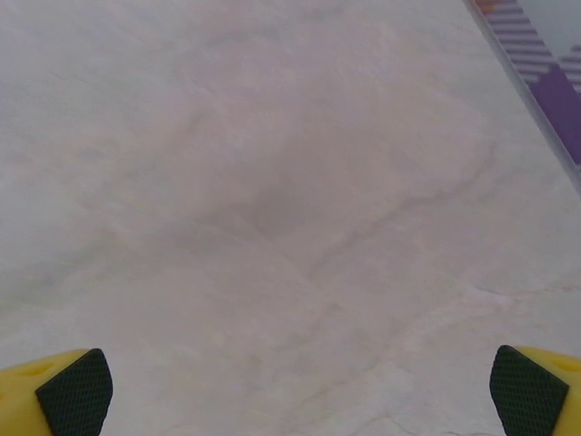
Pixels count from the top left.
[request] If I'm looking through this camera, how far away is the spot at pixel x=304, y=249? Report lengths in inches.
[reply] Close to 9.5 inches.
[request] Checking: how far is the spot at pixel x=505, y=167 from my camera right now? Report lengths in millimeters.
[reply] Estimated at 282 millimeters.
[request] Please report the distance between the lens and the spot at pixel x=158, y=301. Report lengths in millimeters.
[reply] The depth is 219 millimeters.
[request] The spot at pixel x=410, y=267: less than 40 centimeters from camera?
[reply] Yes
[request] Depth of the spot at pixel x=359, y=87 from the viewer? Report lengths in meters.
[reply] I'd estimate 0.288 meters.
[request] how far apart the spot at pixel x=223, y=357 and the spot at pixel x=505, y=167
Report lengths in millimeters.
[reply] Roughly 233 millimeters.
